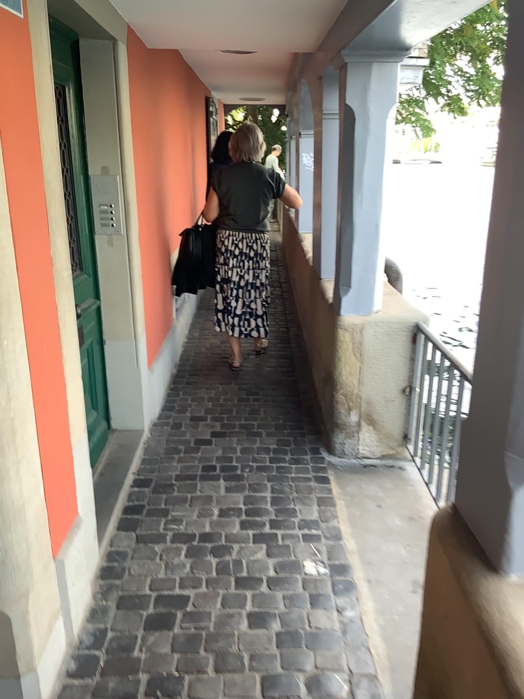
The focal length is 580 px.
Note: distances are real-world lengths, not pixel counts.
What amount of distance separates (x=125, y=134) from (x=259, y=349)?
6.57 feet

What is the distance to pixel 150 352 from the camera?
337cm

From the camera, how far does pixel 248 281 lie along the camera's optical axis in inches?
156

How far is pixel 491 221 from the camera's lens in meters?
1.00

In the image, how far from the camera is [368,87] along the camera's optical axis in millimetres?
2463

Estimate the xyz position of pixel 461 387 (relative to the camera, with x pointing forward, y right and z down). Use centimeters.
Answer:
(216, 75, 17)

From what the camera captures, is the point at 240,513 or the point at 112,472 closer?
the point at 240,513

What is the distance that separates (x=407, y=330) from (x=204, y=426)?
4.09ft

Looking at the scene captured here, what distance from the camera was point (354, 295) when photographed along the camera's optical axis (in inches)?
108

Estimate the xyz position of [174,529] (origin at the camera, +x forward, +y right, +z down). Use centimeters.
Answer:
(239, -35, 77)

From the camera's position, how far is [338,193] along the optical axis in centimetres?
267

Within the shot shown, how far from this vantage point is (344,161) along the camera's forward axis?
2.61m

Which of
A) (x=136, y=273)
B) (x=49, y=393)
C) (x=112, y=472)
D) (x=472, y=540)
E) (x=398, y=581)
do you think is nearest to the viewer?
(x=472, y=540)

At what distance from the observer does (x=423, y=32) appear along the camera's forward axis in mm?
2033

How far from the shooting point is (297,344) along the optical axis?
420 centimetres

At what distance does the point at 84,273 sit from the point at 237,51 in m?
1.59

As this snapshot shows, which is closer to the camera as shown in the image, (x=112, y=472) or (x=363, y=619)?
(x=363, y=619)

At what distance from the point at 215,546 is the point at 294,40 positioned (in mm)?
2513

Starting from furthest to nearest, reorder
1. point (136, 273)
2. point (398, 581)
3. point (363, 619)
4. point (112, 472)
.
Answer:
1. point (136, 273)
2. point (112, 472)
3. point (398, 581)
4. point (363, 619)

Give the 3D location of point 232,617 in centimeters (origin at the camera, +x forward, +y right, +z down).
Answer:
(195, -10, 92)

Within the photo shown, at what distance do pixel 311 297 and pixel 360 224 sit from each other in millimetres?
1517

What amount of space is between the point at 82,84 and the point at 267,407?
6.57ft

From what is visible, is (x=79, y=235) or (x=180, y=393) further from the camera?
(x=180, y=393)
